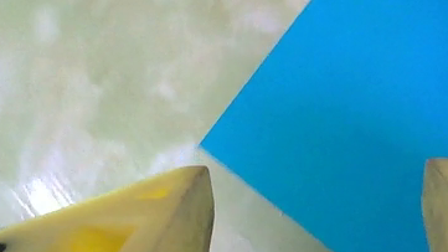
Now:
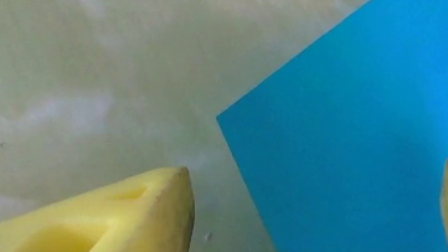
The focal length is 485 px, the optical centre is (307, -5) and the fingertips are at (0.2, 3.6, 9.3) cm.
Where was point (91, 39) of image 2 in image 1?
[172, 110]
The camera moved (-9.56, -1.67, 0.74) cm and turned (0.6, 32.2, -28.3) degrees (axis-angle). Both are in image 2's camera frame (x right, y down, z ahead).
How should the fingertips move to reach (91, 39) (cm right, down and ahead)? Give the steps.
Match in image 1: (172, 110)
Lens distortion: small
Without the rotation = (172, 110) rotated by (-0.6, -32.2, 28.3) degrees = (-285, -33)
Shift in x = -285 - 91 = -376 px
Pixels from centre = -285 - 307 = -592 px
Depth = (focal length * move right - pixels from centre * move ahead) / shift = (485 * (-9.56) - (-592) * 0.74) / (-376) = (-4636.6 - (-438.08)) / (-376) = -4198.52 / (-376) = 11.2 cm
Right of the camera = (x - centre x) * depth / focal length = (91 - 307) * 11.2 / 485 = -5.0 cm
Down from the camera = (y - centre y) * depth / focal length = (39 - (-5)) * 11.2 / 485 = 1.0 cm
From the fingertips = (right, down, depth) - fingertips = (-5.0, 1.0, 11.2) - (0.2, 3.6, 9.3) = (-5.2, -2.6, 1.9) cm
If I closed now, would that point be between the fingertips? no
